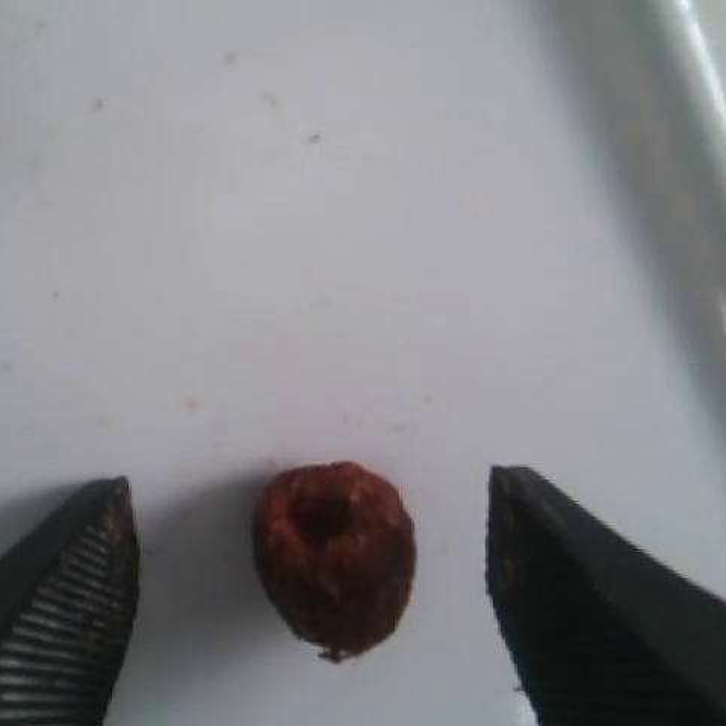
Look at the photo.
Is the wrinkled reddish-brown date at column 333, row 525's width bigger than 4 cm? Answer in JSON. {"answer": false}
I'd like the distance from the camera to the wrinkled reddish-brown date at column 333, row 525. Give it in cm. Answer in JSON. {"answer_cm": 11}
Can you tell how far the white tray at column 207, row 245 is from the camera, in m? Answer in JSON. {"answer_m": 0.12}
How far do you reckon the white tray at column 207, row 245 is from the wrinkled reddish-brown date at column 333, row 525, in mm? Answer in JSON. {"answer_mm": 46}
